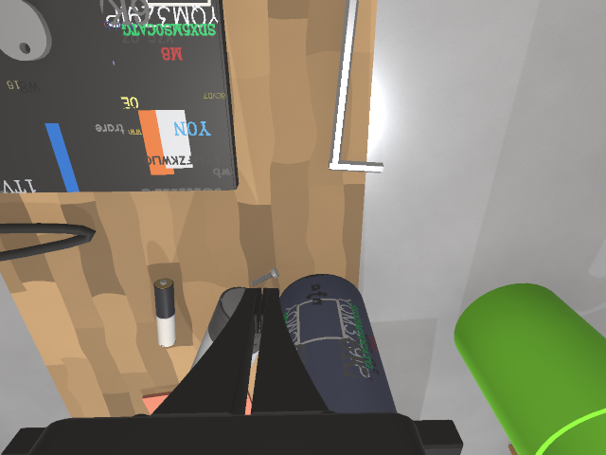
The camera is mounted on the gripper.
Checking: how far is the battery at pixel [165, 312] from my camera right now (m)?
approx. 0.193 m
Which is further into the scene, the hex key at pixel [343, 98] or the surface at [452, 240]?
the surface at [452, 240]
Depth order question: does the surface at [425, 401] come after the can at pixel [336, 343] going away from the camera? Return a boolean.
true
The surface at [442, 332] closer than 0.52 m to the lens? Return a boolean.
true
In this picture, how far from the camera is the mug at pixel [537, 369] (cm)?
approx. 15.9 cm
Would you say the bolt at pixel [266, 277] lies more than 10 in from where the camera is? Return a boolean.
false
